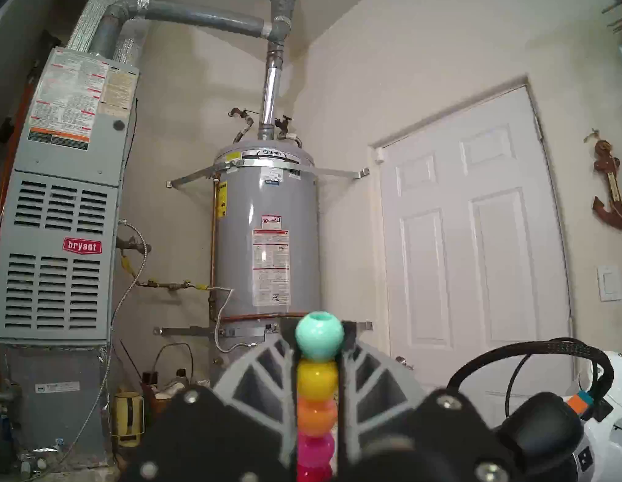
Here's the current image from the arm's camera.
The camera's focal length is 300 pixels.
the point at (443, 328) depth (from camera) (m) = 1.27
the point at (231, 213) depth estimate (m) = 1.56
the point at (105, 10) depth (from camera) (m) = 1.16
distance between the point at (231, 213) and the point at (82, 99) (m) = 0.82
true distance the point at (105, 10) to the point at (93, 410) (m) = 1.71
the point at (93, 410) camera distance (m) = 0.90
